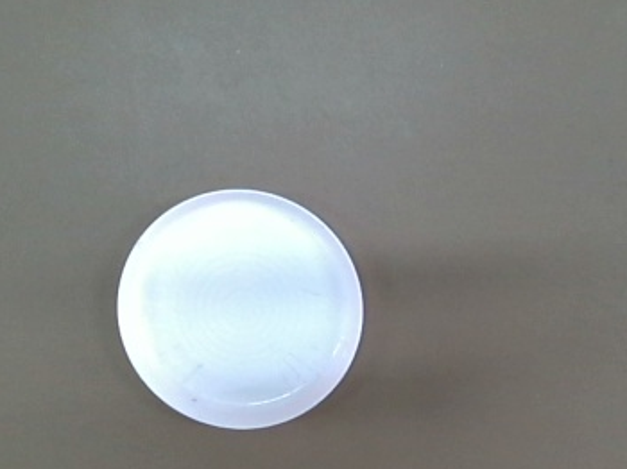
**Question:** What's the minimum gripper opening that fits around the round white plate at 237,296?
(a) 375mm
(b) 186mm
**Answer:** (b)

